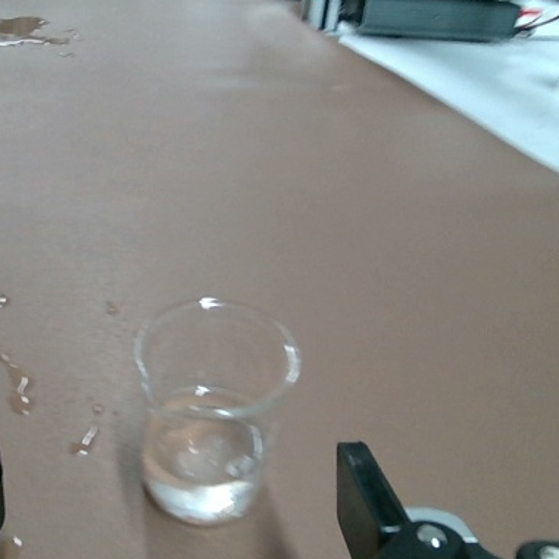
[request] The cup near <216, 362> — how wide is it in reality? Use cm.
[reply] 5.5 cm.
